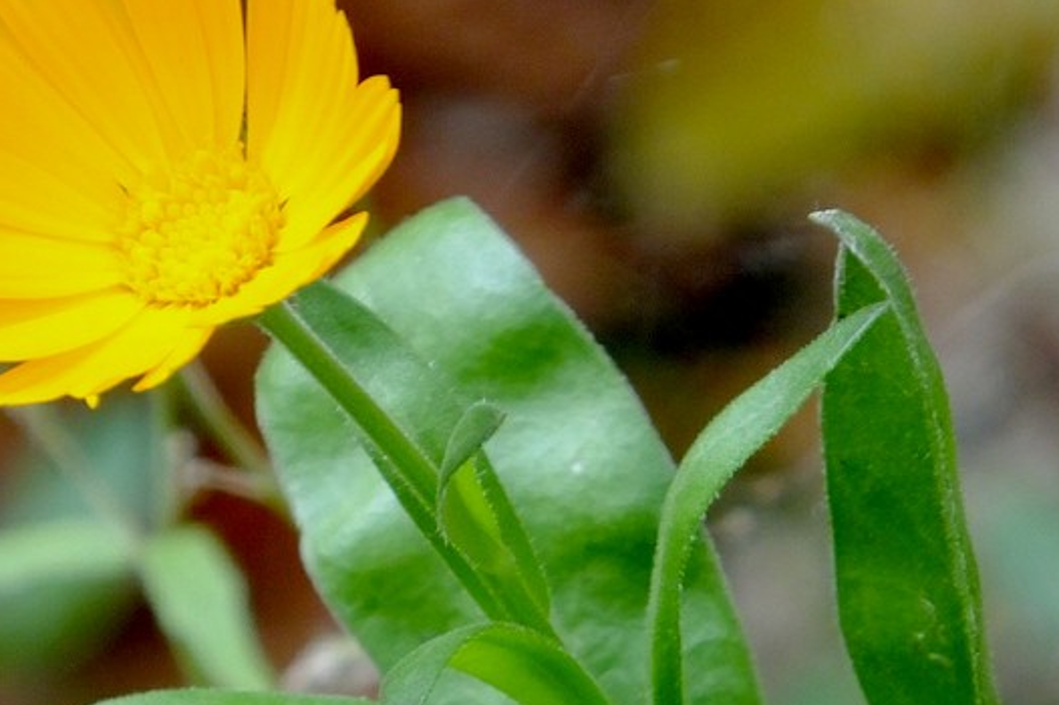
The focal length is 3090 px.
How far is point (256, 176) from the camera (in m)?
0.254
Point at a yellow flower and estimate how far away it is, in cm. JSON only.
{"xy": [119, 142], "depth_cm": 26.4}
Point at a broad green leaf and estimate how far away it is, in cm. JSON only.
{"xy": [562, 512], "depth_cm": 28.4}
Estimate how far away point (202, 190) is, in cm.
25.5
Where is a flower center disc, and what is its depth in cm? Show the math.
Pixel: (200, 228)
Endpoints: (131, 289), (264, 172)
Apparent size = √((264 - 131)² + (289 - 172)²) = 177 px
Physical size ≈ 1.4 cm
Depth = focal length · physical size / apparent size = 3090 · 1.4 / 177 = 24.4 cm
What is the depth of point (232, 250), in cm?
24.8
